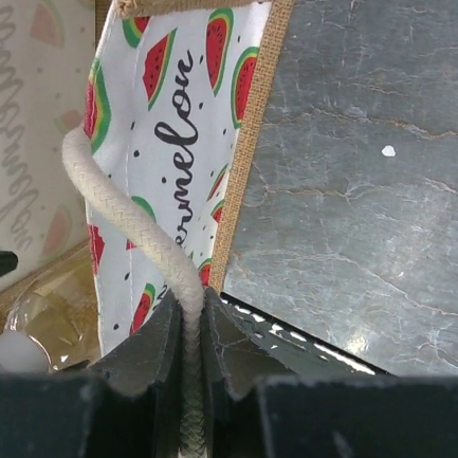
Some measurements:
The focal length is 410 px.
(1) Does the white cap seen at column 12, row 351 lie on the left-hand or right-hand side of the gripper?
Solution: Left.
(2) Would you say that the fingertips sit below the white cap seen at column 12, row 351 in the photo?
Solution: No.
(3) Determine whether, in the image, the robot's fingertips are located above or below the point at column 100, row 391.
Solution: Above.
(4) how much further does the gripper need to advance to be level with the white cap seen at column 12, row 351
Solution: 0.006 m.
